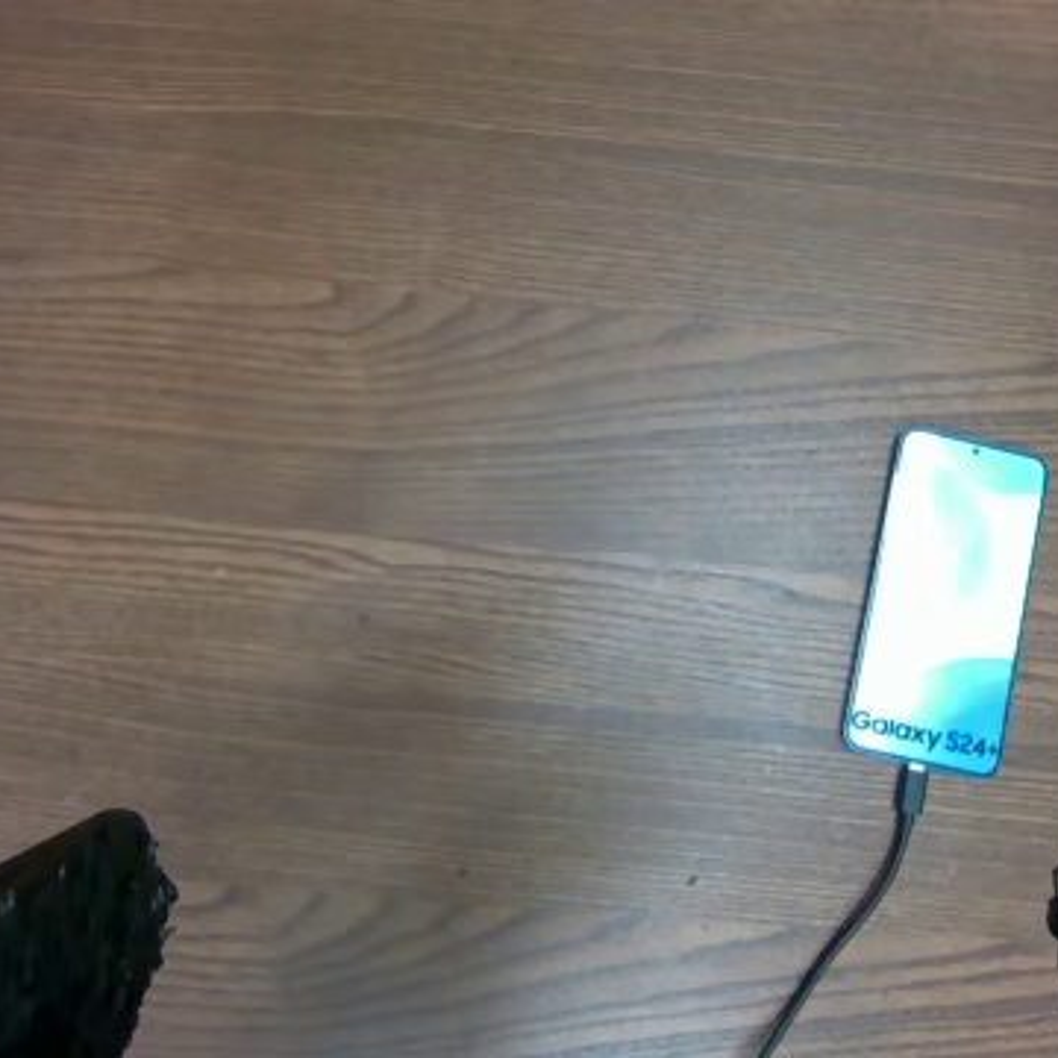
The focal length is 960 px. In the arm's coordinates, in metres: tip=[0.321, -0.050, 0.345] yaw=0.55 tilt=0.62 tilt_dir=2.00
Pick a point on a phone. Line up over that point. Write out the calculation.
Phone: pixel (959, 539)
Spot straight below the gripper: (562, 722)
Error right in the image ≈ 0.187 m
Error up in the image ≈ 0.087 m
Image right, in the arm's axes = (cos(yaw), sin(yaw)) = (cos(0.55), sin(0.55)) = (0.853, 0.523)
Image up, in the arm's axes = (-sin(yaw), cos(yaw)) = (-0.523, 0.853)
Move = error right × image right + error up × image up = 0.187 × (0.853, 0.523) + 0.087 × (-0.523, 0.853) = (0.114, 0.172) m
Target = tip + move = (0.321, -0.050) + (0.114, 0.172) = (0.435, 0.122) m
Length of the move = √(0.114² + 0.172²) = 0.206 m
Lined up to begin with (within 0.02 m)? 0.206 ≥ 0.02, so no
